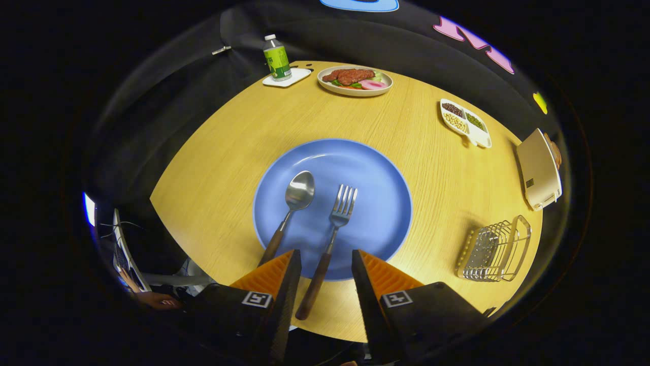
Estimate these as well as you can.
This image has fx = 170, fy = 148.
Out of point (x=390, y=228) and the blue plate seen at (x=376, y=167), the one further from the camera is the blue plate seen at (x=376, y=167).
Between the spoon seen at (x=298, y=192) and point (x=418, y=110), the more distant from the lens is point (x=418, y=110).
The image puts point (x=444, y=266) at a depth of 17.4 cm.
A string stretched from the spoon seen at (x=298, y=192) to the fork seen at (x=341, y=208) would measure 6.4 cm.
